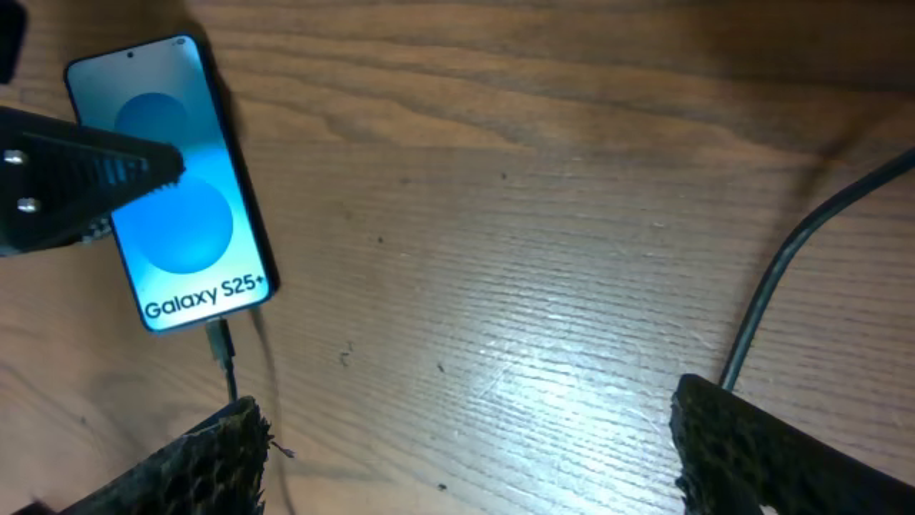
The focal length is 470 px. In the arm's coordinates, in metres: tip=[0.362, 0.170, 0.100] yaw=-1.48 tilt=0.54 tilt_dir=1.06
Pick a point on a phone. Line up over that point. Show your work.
Phone: pixel (145, 93)
Spot straight below the gripper: (571, 309)
Gap right in the picture ~ -0.232 m
Gap up in the picture ~ 0.101 m
Picture right, in the arm's axes = (cos(yaw), sin(yaw)) = (cos(-1.48), sin(-1.48)) = (0.091, -0.996)
Picture up, in the arm's axes = (-sin(yaw), cos(yaw)) = (0.996, 0.091)
Move = gap right * picture right + gap up * picture up = -0.232 * (0.091, -0.996) + 0.101 * (0.996, 0.091) = (0.079, 0.240) m
Goal = tip + move = (0.362, 0.170) + (0.079, 0.240) = (0.441, 0.410) m
Length of the move = sqrt(0.079**2 + 0.240**2) = 0.253 m
Lined up to begin with (within 0.02 m)? 0.253 >= 0.02, so no
